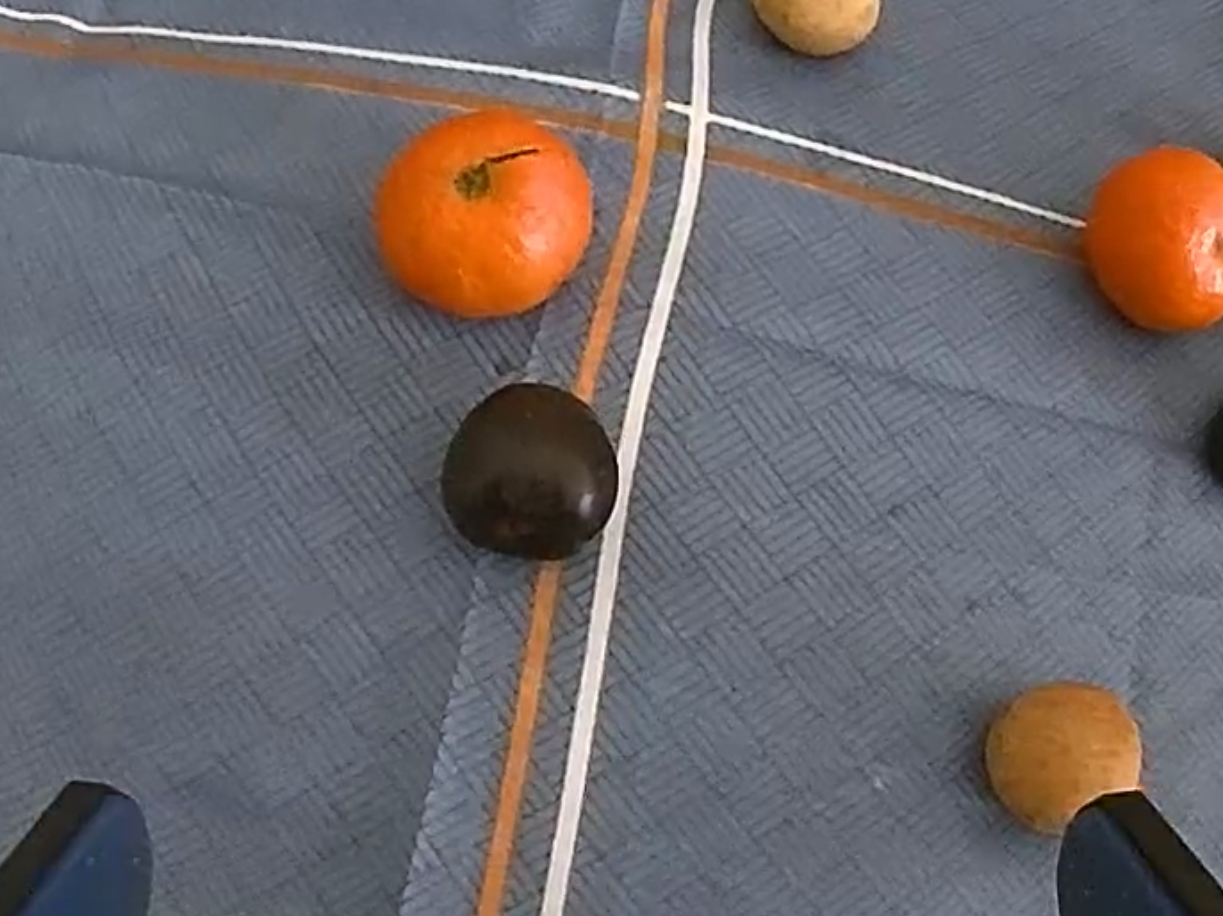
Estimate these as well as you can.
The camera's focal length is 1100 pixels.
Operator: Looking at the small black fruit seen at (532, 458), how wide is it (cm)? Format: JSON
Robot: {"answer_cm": 2.8}
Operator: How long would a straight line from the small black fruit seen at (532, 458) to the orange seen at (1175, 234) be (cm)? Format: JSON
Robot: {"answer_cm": 12.8}
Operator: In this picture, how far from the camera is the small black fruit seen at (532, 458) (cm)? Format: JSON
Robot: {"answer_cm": 17.0}
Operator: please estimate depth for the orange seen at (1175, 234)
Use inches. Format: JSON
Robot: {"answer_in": 7.2}
